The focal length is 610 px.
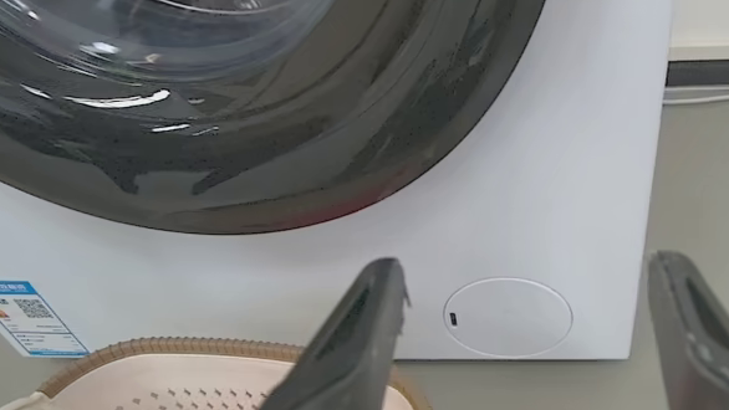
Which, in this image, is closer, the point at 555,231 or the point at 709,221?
the point at 555,231

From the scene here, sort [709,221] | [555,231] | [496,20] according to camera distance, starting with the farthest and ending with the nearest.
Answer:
[709,221] → [555,231] → [496,20]

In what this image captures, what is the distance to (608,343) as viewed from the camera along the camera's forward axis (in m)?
0.584

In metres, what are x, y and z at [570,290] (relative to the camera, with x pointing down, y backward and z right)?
(0.080, -0.545, 0.190)

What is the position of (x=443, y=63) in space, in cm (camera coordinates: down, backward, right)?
(-8.4, -36.6, 4.7)

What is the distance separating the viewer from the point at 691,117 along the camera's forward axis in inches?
35.79

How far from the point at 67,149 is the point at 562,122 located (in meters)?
0.342

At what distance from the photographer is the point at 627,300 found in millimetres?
540

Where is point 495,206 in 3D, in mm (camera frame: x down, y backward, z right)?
(2, -496, 107)

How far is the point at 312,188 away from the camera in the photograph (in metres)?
0.445

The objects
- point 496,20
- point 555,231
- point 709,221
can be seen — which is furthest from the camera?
point 709,221

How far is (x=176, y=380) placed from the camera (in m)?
0.533

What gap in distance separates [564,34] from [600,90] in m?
0.052

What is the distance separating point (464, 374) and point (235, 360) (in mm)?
240

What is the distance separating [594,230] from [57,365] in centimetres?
60.3

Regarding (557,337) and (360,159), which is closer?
(360,159)

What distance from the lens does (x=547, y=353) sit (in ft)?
1.987

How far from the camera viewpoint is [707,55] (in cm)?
93.1

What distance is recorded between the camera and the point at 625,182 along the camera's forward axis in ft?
1.511

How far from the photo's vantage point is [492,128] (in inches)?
17.58

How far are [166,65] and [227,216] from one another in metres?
0.112

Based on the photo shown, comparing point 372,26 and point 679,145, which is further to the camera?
point 679,145

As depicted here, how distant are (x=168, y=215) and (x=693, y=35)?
848 millimetres
